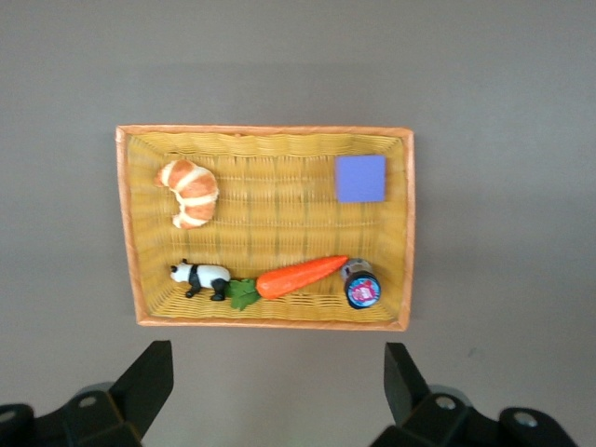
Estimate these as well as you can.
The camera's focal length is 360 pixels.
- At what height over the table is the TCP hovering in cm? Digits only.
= 39.9
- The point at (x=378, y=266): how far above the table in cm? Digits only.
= 1.6
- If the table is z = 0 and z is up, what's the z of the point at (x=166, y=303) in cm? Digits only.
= 3.6
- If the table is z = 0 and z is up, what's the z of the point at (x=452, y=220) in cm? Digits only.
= 0.0
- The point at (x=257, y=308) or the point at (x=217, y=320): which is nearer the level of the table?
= point at (x=257, y=308)
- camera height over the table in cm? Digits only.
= 55.0
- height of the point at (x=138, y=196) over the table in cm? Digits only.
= 3.9
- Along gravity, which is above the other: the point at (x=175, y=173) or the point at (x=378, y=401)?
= point at (x=175, y=173)
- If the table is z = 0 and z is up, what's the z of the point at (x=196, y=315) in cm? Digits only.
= 5.3
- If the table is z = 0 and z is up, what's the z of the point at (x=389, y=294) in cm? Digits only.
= 4.3
